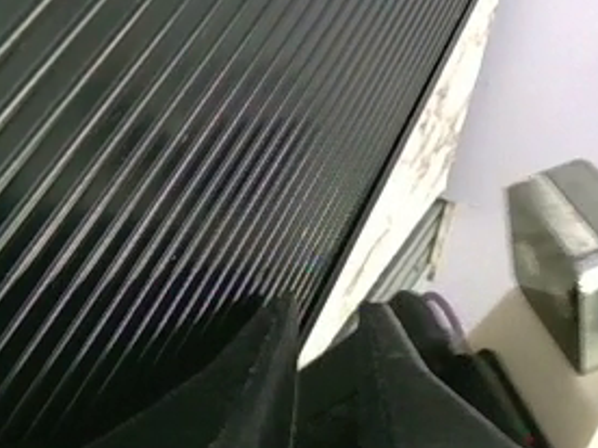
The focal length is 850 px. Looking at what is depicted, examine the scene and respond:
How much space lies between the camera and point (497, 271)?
2.767ft

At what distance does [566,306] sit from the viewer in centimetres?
21.1

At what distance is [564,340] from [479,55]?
0.55 m

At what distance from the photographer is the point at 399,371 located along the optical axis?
10.6 cm

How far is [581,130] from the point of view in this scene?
750 millimetres

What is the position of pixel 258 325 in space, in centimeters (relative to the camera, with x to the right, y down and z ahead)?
(-0.6, 1.5, 12.9)

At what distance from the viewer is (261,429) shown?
0.10m

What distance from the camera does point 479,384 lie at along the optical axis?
0.23 meters

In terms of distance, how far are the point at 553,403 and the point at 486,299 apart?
2.135ft

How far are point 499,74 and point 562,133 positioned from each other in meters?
0.08

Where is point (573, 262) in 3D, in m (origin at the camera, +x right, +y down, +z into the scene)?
(0.066, 0.009, 0.200)

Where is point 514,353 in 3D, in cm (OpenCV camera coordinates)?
(6.2, 3.7, 24.0)

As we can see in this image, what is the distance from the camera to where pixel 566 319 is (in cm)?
21.4

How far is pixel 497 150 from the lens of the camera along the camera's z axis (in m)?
0.79

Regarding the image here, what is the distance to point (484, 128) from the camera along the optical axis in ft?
2.57
